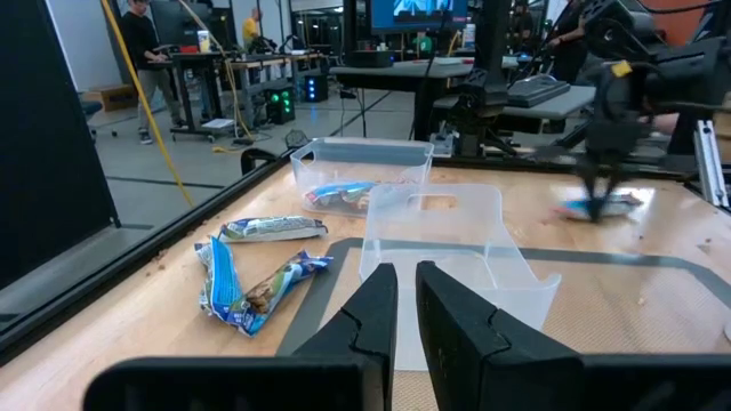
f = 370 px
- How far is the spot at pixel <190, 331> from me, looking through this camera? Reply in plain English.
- The depth at the spot at pixel <190, 331> is 0.33m.
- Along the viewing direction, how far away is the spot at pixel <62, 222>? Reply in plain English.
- The spot at pixel <62, 222> sits 2.06m from the camera.
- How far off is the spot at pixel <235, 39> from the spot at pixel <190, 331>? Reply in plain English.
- Measured point to point, the spot at pixel <190, 331> and the spot at pixel <235, 39> are 4.67m apart.
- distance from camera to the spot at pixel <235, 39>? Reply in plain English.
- The distance between the lens and the spot at pixel <235, 39> is 4.27m.
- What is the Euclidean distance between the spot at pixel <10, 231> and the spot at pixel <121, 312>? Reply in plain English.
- Measured in 3D, the distance from the spot at pixel <10, 231> to the spot at pixel <121, 312> is 2.12m.
